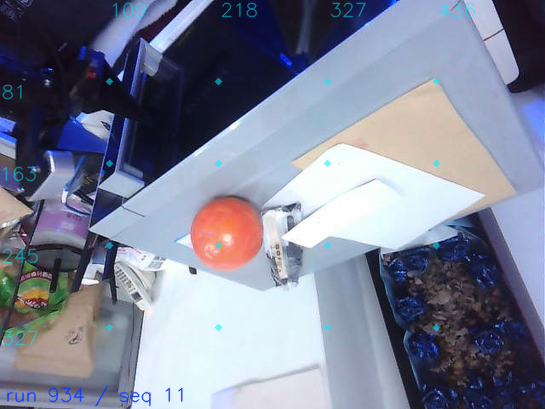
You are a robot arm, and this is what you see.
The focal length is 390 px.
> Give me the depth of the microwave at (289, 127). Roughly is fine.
34 cm
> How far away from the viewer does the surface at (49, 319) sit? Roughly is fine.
95 cm
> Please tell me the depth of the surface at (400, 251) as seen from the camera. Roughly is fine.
69 cm
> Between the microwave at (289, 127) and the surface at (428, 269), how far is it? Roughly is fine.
45 cm
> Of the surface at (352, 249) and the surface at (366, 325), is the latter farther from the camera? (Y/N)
Y
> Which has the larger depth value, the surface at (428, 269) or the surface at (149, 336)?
the surface at (149, 336)
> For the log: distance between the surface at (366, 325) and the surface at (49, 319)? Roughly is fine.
75 cm
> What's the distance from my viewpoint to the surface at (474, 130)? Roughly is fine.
35 cm
